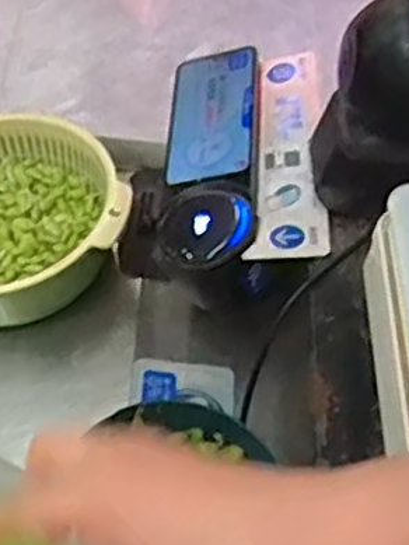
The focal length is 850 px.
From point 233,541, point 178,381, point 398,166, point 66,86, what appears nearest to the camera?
point 233,541

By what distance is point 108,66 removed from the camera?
7.460ft

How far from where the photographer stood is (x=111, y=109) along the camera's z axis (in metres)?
2.294

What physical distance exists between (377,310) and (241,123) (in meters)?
0.237

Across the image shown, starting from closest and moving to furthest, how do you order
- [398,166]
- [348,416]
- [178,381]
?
[348,416] < [398,166] < [178,381]

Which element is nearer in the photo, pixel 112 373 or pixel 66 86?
pixel 112 373

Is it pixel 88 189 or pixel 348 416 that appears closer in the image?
pixel 348 416

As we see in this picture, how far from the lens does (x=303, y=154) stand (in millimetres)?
688

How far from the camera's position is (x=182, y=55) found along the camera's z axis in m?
2.368

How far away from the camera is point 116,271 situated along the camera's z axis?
731 millimetres

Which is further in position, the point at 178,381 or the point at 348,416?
the point at 178,381

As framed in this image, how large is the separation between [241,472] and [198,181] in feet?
1.303

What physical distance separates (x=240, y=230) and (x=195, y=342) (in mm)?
110

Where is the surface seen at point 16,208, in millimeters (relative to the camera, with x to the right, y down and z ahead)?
(-167, -57, 741)

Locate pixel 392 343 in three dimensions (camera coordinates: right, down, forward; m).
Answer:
(0.108, 0.041, 0.497)

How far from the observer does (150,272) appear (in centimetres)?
73.9

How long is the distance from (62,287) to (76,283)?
0.012m

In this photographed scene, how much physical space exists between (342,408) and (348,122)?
20.2 centimetres

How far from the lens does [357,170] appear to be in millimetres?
616

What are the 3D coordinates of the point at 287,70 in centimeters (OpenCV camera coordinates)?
(7.3, -17.8, 76.0)

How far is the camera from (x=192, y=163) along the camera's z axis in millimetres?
694

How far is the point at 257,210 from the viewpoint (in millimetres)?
654

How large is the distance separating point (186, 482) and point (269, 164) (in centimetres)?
43.0
